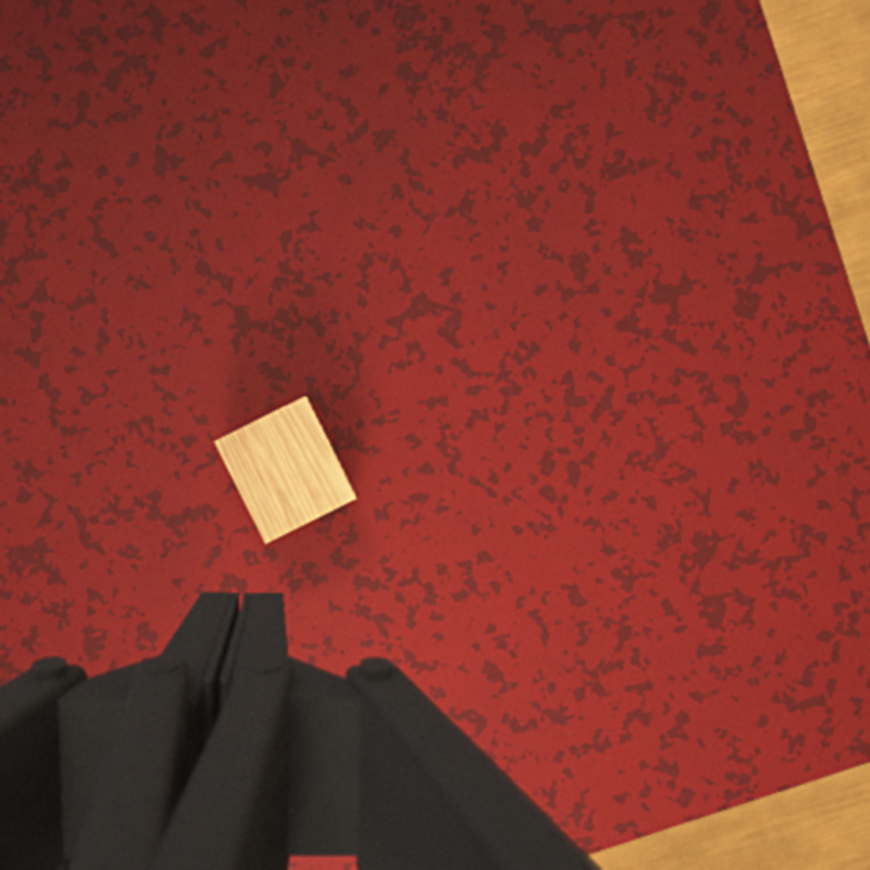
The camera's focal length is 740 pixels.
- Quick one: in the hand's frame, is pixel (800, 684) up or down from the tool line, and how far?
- Down 11.6 cm.
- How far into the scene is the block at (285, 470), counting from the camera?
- 34.4 cm.
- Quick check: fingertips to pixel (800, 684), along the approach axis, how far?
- 22.2 cm.
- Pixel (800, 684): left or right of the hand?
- Right.
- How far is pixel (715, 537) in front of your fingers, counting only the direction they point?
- 23.0 cm.
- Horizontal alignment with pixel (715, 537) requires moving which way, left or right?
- Right.
